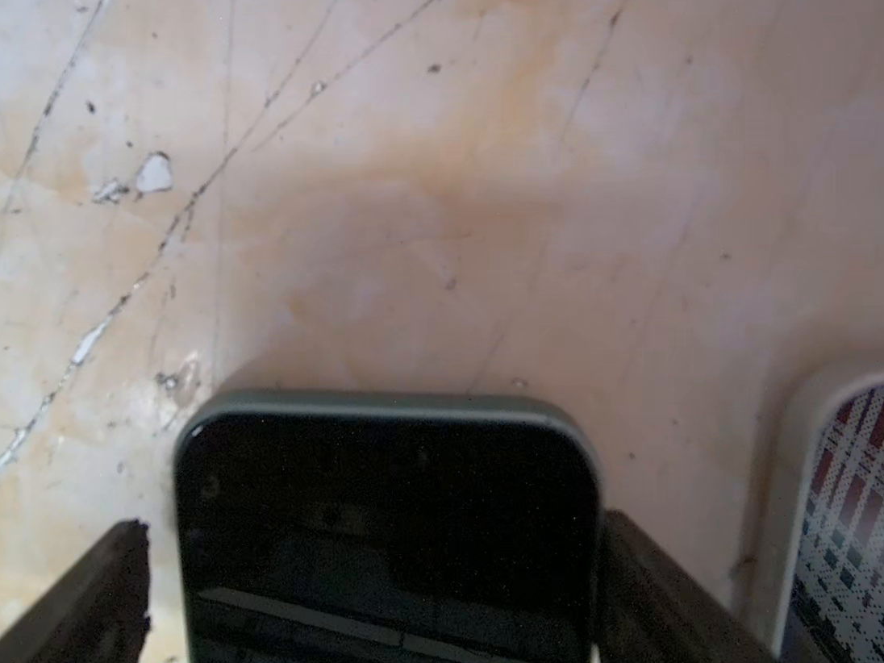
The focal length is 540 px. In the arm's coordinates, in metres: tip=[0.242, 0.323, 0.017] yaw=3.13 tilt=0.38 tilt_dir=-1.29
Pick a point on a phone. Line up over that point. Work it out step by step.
Phone: at (389, 619)
Where the gripper would land: (367, 565)
Error right in the picture ~ 0.004 m
Error up in the picture ~ -0.008 m
Picture right, in the arm's axes = (cos(yaw), sin(yaw)) = (cos(3.13), sin(3.13)) = (-1.000, 0.012)
Picture up, in the arm's axes = (-sin(yaw), cos(yaw)) = (-0.012, -1.000)
Move = error right * picture right + error up * picture up = 0.004 * (-1.000, 0.012) + (-0.008) * (-0.012, -1.000) = (-0.004, 0.008) m
New position = tip + move = (0.242, 0.323) + (-0.004, 0.008) = (0.238, 0.331) m
Distance to move = sqrt((-0.004)**2 + 0.008**2) = 0.009 m
Lined up to begin with (within 0.02 m)? 0.009 < 0.02, so yes
